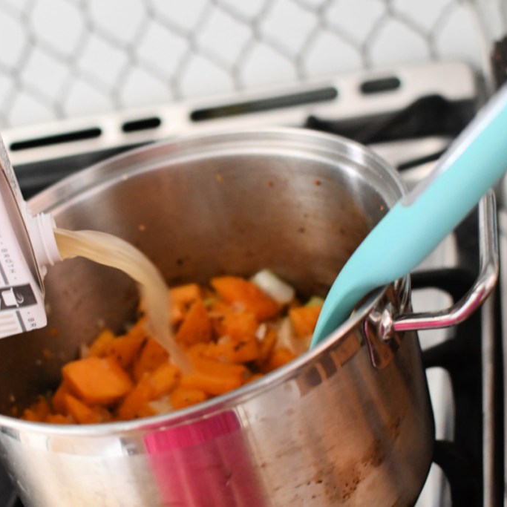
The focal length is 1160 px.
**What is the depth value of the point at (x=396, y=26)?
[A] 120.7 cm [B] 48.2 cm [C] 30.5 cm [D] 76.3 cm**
D

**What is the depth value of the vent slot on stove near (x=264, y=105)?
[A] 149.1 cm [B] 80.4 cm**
B

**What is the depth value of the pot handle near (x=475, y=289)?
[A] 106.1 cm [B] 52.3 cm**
B

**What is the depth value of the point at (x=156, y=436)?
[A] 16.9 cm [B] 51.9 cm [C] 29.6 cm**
B

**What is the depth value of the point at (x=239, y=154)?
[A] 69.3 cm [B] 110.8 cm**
A

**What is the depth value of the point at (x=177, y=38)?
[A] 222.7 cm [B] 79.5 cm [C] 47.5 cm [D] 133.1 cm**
B

